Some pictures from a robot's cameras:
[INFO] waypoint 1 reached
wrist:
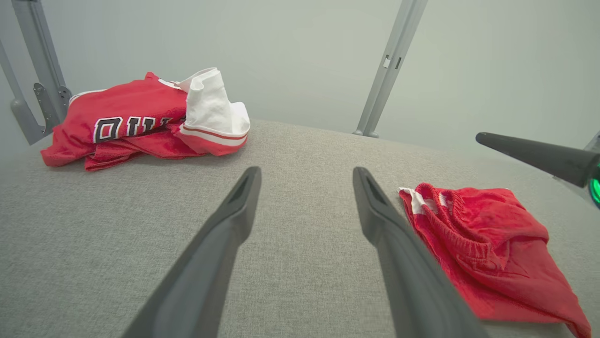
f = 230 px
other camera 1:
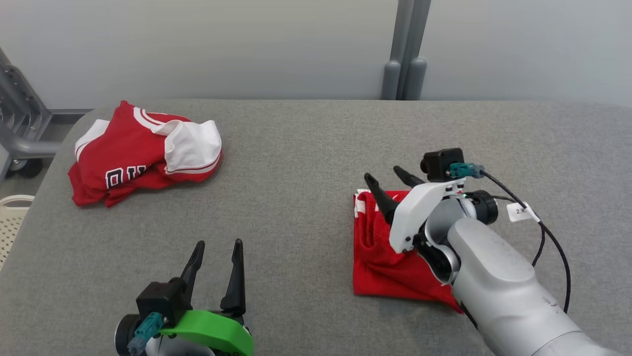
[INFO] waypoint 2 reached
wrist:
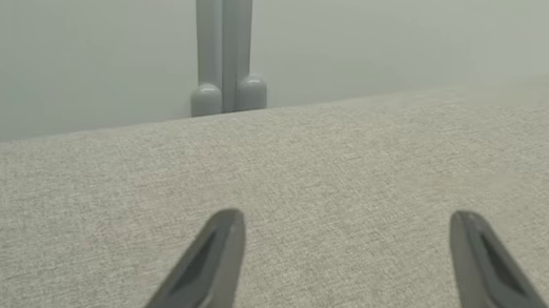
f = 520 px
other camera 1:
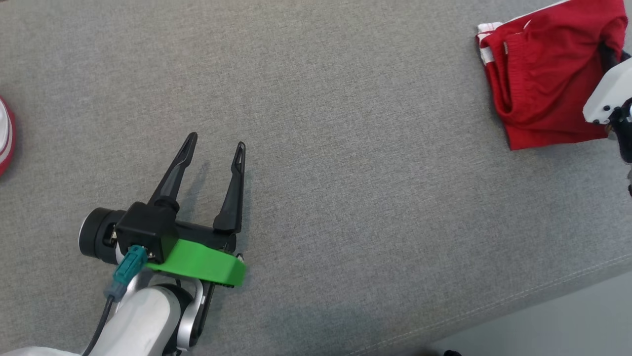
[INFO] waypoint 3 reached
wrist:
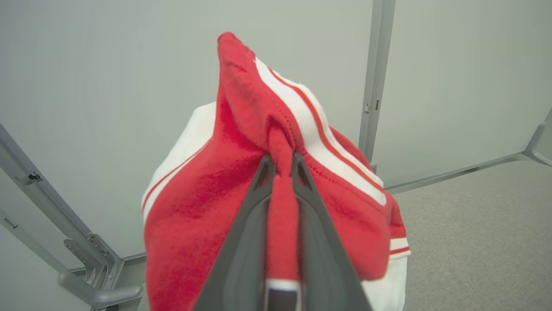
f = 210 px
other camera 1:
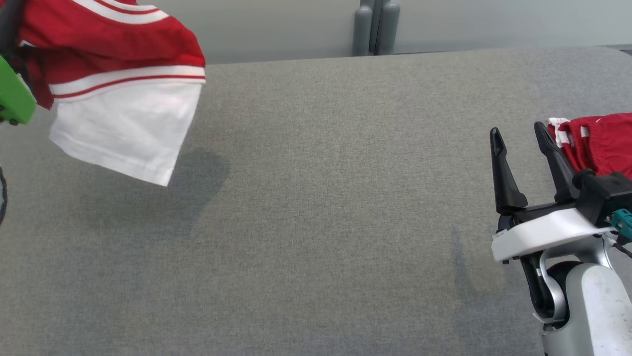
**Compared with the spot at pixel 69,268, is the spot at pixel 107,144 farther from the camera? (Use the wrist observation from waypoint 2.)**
yes

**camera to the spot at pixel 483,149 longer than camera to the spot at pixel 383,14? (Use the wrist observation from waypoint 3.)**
yes

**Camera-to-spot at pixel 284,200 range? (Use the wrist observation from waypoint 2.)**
~26.3cm

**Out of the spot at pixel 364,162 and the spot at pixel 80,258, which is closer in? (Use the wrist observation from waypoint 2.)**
the spot at pixel 80,258

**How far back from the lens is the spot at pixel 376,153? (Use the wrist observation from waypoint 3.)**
~78.5cm

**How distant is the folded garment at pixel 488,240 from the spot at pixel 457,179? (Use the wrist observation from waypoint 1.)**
~20.3cm

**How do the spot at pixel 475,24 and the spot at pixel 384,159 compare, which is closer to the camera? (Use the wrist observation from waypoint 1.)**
the spot at pixel 384,159

